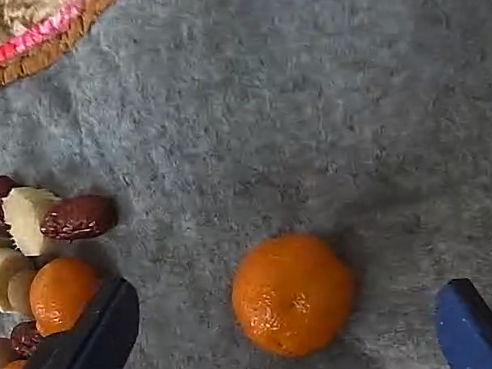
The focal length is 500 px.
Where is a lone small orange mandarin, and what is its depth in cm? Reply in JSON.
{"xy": [293, 295], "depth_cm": 13.5}
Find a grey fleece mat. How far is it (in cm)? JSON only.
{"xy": [394, 51], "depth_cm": 14.8}
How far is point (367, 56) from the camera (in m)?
0.15
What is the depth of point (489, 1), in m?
0.14
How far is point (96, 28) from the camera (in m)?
0.20
